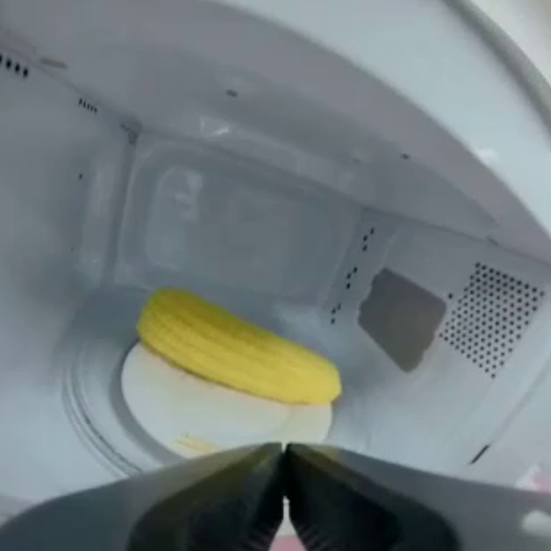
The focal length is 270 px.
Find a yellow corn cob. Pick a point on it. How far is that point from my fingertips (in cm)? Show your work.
Where the fingertips would meet: at (293, 433), depth ≈ 11.0 cm
Yellow corn cob: at (205, 339), depth ≈ 17.6 cm
Forward = object depth - fingertip depth = 17.6 - 11.0 = 6.6 cm
Right of the fingertips ≈ -5.4 cm
Down from the fingertips ≈ -3.3 cm
Total distance = √(forward² + right² + down²) = √(6.6² + (-5.4)² + (-3.3)²) = 9.1 cm
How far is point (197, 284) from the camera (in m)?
0.326
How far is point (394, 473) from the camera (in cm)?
7.1
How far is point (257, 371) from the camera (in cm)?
18.1
